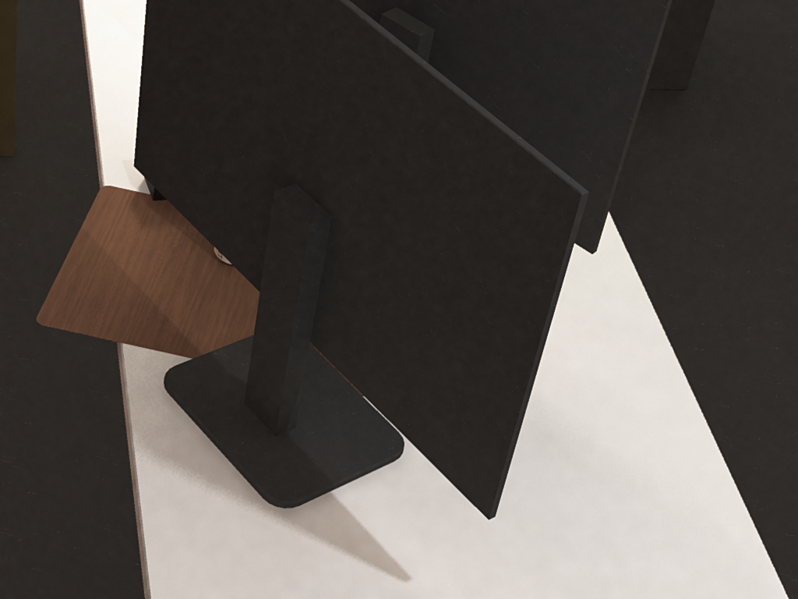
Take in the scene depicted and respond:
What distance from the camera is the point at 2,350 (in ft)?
9.334

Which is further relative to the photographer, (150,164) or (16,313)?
(16,313)

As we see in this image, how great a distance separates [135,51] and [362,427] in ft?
2.389

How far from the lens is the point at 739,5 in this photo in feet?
13.769

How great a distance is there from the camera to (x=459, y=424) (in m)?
1.488

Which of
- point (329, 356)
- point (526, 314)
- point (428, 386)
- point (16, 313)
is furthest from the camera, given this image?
point (16, 313)

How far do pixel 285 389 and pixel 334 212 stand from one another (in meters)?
0.213

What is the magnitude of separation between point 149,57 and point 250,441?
40.0 cm

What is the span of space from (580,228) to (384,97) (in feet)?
1.452

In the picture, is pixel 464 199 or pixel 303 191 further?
pixel 303 191

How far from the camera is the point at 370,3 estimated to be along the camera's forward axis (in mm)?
1871

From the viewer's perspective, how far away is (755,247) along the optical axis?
11.228ft

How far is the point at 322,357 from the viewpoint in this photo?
1.798 meters

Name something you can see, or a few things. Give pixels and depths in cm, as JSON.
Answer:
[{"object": "monitor", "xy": [352, 244], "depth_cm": 153.1}]

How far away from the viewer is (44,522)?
2.574 meters

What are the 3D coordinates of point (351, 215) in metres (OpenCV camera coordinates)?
(-0.043, -0.075, 1.518)

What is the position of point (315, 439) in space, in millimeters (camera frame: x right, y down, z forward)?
(-84, 140, 1703)

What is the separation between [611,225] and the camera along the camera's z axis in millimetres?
2084
